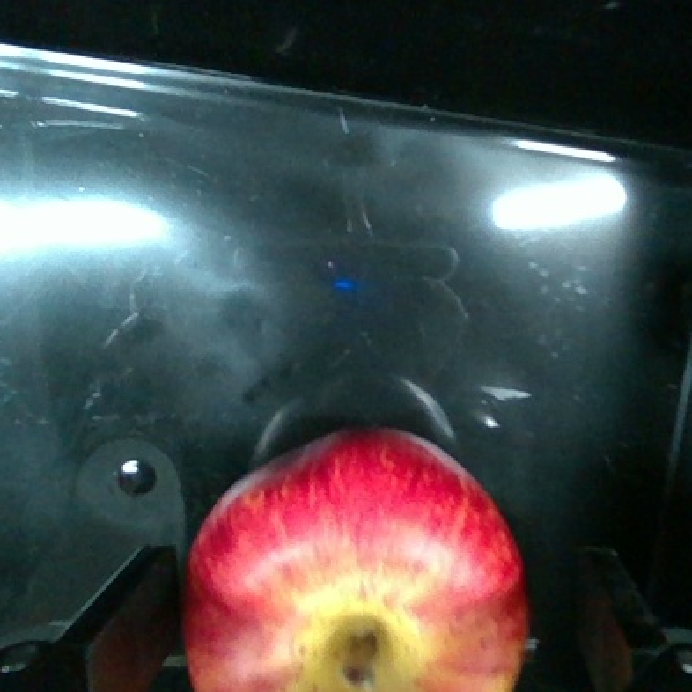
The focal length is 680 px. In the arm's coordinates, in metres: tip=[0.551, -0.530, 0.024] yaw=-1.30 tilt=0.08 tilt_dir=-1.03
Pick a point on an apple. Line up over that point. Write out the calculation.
Apple: pixel (358, 594)
Spot straight below the gripper: (378, 586)
Offset right in the picture ~ -0.004 m
Offset up in the picture ~ 0.015 m
Picture right, in the arm's axes = (cos(yaw), sin(yaw)) = (cos(-1.30), sin(-1.30)) = (0.267, -0.964)
Picture up, in the arm's axes = (-sin(yaw), cos(yaw)) = (0.964, 0.267)
Move = offset right * picture right + offset up * picture up = -0.004 * (0.267, -0.964) + 0.015 * (0.964, 0.267) = (0.013, 0.008) m
Goal = tip + move = (0.551, -0.530) + (0.013, 0.008) = (0.564, -0.522) m
Distance to move = sqrt(0.013**2 + 0.008**2) = 0.015 m
Lined up before moving (within 0.02 m)? 0.015 < 0.02, so yes
